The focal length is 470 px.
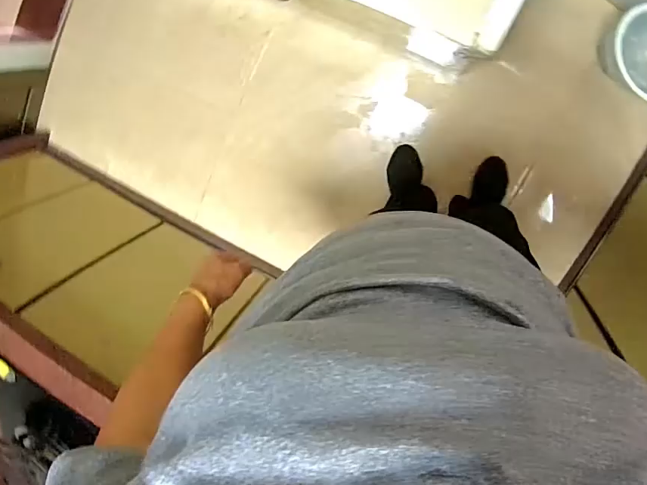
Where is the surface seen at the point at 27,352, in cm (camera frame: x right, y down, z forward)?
(-54.0, 18.3, 70.2)

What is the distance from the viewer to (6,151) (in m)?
1.377

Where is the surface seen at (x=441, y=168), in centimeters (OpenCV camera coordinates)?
(32.2, -20.6, 124.9)

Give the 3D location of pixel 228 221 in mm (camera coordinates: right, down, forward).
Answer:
(-300, -69, 1452)

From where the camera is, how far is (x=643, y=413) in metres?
0.171

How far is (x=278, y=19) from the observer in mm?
1215

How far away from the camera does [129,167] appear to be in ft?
4.925

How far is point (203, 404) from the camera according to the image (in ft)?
0.630

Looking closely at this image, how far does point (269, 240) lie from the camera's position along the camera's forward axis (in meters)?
1.434

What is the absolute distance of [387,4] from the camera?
0.544 m

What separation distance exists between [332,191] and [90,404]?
0.880 meters

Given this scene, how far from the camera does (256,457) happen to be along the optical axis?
16.6cm

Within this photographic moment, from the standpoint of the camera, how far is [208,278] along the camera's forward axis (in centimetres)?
57.0

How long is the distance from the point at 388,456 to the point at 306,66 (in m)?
1.226
